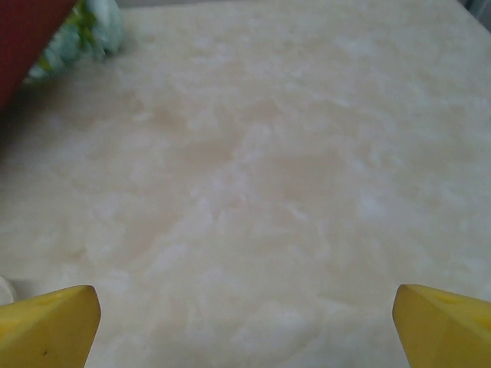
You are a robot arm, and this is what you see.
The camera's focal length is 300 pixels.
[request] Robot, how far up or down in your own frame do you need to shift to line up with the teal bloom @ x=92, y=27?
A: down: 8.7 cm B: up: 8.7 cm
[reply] B
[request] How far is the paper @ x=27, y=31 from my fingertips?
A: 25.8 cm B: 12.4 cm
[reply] A
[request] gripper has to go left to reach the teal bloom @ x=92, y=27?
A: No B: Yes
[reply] B
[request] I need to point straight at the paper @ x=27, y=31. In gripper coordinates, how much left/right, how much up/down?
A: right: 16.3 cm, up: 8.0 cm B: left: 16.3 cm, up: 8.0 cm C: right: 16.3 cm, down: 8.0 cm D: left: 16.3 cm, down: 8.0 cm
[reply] B
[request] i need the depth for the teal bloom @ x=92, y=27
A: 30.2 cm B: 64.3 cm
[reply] A
